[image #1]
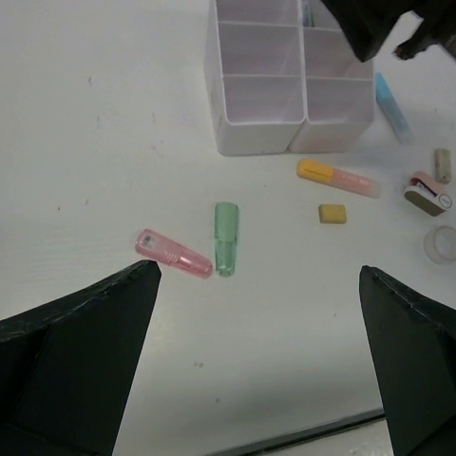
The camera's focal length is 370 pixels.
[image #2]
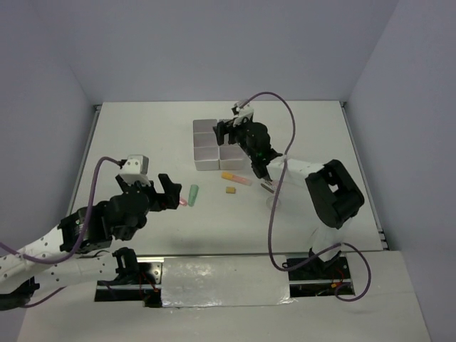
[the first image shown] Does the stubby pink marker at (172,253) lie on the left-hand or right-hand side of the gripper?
Left
